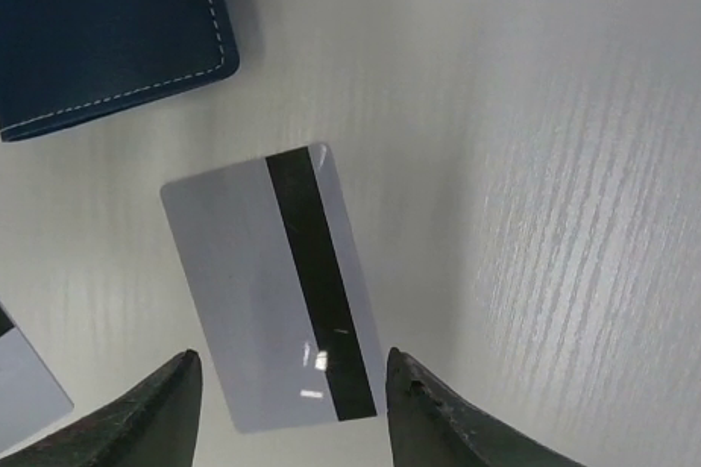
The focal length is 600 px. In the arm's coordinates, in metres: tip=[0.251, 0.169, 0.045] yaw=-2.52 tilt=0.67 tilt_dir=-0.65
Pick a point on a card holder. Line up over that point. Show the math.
Card holder: pixel (90, 17)
Where the gripper would land: (319, 327)
Offset right in the image ≈ -0.058 m
Offset up in the image ≈ 0.086 m
Image right, in the arm's axes = (cos(yaw), sin(yaw)) = (cos(-2.52), sin(-2.52)) = (-0.813, -0.582)
Image up, in the arm's axes = (-sin(yaw), cos(yaw)) = (0.582, -0.813)
Move = offset right × image right + offset up × image up = -0.058 × (-0.813, -0.582) + 0.086 × (0.582, -0.813) = (0.097, -0.036) m
New position = tip + move = (0.251, 0.169) + (0.097, -0.036) = (0.348, 0.133) m
Length of the move = √(0.097² + (-0.036)²) = 0.103 m
Lined up already (within 0.02 m)? 0.103 ≥ 0.02, so no
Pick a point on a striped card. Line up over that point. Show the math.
Striped card: pixel (263, 229)
Where the gripper would land: (319, 327)
Offset right in the image ≈ -0.017 m
Offset up in the image ≈ 0.029 m
Image right, in the arm's axes = (cos(yaw), sin(yaw)) = (cos(-2.52), sin(-2.52)) = (-0.813, -0.582)
Image up, in the arm's axes = (-sin(yaw), cos(yaw)) = (0.582, -0.813)
Move = offset right × image right + offset up × image up = -0.017 × (-0.813, -0.582) + 0.029 × (0.582, -0.813) = (0.031, -0.014) m
New position = tip + move = (0.251, 0.169) + (0.031, -0.014) = (0.282, 0.155) m
Length of the move = √(0.031² + (-0.014)²) = 0.034 m
Lined up already (within 0.02 m)? 0.034 ≥ 0.02, so no
